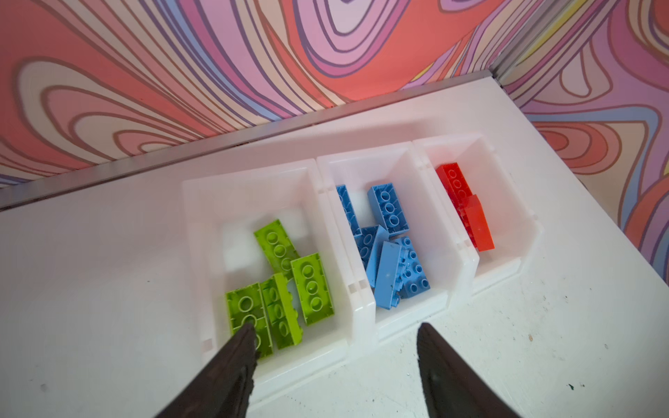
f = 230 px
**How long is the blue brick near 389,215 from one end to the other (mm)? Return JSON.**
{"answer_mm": 64}

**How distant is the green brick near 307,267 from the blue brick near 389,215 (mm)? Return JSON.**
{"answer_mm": 123}

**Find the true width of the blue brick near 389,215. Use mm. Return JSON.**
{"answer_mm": 40}

